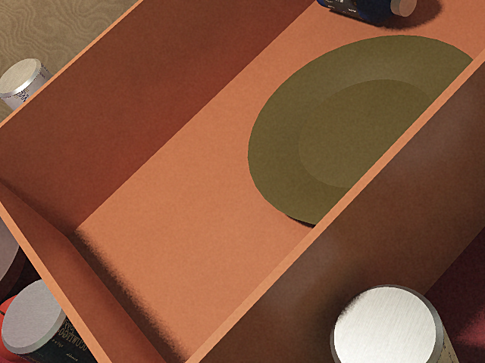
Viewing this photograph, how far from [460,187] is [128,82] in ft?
1.32

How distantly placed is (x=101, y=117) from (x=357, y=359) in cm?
43.9

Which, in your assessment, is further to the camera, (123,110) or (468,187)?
(123,110)

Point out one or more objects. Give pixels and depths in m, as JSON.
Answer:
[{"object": "plate", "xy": [344, 118], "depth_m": 0.657}]

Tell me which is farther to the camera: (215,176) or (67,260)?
(215,176)

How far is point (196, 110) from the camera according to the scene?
2.548 feet

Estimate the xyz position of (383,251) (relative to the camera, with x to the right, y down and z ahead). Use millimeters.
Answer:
(102, 51, 433)

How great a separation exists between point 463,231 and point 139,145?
0.41 meters

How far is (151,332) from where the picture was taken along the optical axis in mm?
599

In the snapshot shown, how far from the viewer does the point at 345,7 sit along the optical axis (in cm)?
72.8

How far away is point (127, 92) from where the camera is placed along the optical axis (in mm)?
704

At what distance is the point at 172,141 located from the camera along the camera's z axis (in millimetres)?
766

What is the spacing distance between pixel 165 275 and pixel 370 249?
0.28m

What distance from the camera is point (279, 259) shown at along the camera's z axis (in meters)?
0.59

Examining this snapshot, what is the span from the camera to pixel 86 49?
0.65 meters

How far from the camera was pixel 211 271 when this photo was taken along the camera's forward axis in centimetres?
61.4

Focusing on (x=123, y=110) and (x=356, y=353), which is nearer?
(x=356, y=353)

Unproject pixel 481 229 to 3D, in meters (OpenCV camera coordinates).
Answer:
(0.208, 0.042, 0.518)
